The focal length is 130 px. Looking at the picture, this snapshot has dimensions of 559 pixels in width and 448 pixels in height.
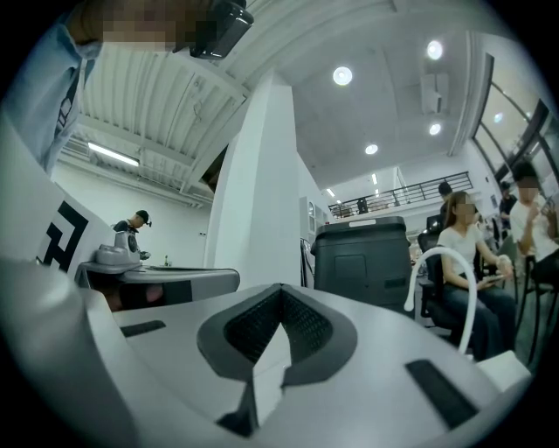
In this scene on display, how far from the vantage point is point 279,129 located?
576 millimetres

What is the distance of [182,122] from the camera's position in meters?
1.382

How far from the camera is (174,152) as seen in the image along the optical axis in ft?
5.962

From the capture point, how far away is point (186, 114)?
49.68 inches

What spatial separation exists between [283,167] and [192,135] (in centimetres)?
212.5

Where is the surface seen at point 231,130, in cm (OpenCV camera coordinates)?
(-64.3, -118.2, 146.3)

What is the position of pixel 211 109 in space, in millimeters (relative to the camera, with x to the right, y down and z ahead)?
(-890, -1451, 1292)

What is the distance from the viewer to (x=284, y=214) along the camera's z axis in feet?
1.638

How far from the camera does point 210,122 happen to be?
58.74 inches

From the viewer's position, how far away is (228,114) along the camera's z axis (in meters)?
1.217

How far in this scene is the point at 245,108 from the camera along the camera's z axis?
1174mm
